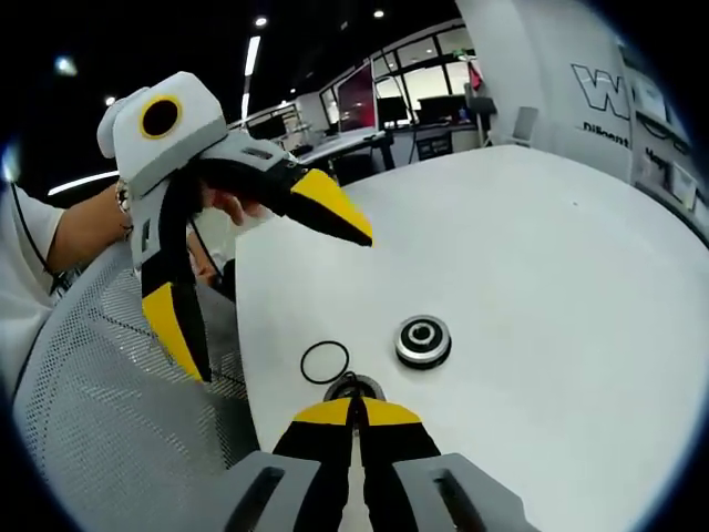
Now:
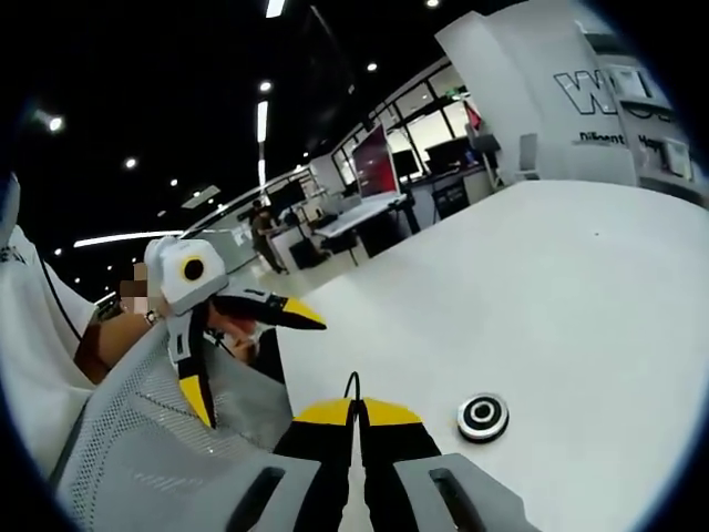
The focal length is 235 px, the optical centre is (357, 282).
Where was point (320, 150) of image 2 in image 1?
[307, 85]
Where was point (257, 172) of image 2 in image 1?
[240, 105]
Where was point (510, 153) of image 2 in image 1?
[505, 120]
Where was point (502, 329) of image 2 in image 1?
[456, 262]
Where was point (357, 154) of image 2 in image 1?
[342, 91]
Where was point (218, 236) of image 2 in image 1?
hidden
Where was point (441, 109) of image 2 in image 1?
[443, 65]
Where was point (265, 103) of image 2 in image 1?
[257, 38]
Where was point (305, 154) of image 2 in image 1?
[292, 90]
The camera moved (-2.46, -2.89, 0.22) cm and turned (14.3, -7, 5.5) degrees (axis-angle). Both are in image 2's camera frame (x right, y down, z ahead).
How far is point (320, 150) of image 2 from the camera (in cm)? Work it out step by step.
Match in image 1: (307, 85)
Lens distortion: too large to triangulate
Depth by eye: about 456.8 cm
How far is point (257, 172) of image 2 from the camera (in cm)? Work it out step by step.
Match in image 1: (240, 105)
Lens distortion: too large to triangulate
Depth by eye: about 436.6 cm
